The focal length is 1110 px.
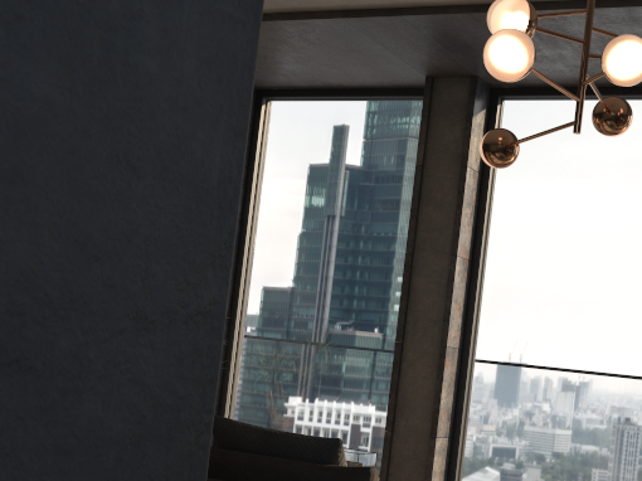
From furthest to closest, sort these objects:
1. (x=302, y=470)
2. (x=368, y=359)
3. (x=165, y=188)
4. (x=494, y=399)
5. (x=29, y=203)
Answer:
(x=368, y=359)
(x=494, y=399)
(x=302, y=470)
(x=165, y=188)
(x=29, y=203)

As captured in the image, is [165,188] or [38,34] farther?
[165,188]

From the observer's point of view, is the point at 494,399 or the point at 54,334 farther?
the point at 494,399

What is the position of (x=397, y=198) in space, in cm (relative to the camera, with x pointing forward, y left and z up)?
(792, -54, 30)

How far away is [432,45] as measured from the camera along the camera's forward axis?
691cm

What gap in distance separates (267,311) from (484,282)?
173 cm

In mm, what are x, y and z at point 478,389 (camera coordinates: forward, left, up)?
(7377, -1062, -1002)

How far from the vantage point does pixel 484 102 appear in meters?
7.54

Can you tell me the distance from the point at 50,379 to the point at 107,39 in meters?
0.21

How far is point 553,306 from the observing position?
7.21m

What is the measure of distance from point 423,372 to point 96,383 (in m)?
6.69

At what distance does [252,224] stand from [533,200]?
223 centimetres

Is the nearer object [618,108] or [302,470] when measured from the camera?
[302,470]

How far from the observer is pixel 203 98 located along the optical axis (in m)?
0.79

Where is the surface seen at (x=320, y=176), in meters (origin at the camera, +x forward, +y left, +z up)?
(8.26, 0.00, 0.46)

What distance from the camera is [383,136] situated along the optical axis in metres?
8.06

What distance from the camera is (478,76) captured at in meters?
7.43

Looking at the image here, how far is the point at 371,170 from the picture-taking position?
8.05 m

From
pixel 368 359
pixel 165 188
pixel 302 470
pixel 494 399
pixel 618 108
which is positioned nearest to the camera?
pixel 165 188

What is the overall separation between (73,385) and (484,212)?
6950 millimetres

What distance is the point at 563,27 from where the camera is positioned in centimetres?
622

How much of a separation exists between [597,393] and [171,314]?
21.4 ft

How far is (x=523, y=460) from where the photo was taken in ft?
23.4
